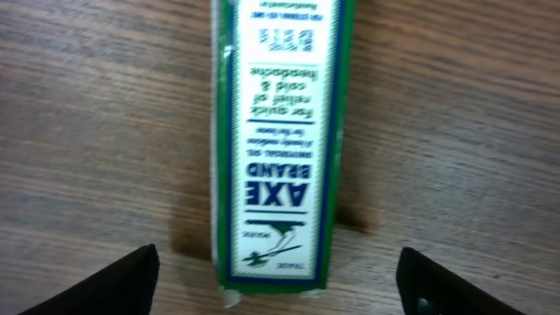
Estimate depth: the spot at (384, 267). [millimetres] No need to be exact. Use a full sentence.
Along the camera's viewing axis, the spot at (384, 267) is 110 millimeters out.
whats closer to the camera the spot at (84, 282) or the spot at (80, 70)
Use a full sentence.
Between the spot at (84, 282) and the spot at (80, 70), the one more in the foreground is the spot at (84, 282).
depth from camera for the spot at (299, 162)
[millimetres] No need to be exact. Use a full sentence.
The distance from the camera to the spot at (299, 162) is 79 millimeters.
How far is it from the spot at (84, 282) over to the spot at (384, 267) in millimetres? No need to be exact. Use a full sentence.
The vector from the spot at (84, 282) to the spot at (384, 267) has a length of 99 millimeters.
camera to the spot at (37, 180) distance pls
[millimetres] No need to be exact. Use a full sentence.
The image puts the spot at (37, 180) at a depth of 98 millimeters.
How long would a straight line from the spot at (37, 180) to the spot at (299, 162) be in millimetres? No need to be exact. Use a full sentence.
The direct distance between the spot at (37, 180) and the spot at (299, 162) works out to 92 millimeters.
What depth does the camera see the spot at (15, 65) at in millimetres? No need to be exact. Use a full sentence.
Along the camera's viewing axis, the spot at (15, 65) is 90 millimeters out.
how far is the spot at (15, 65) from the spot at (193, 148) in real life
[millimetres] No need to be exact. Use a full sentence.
Taking depth into account, the spot at (193, 148) and the spot at (15, 65) are 61 millimeters apart.
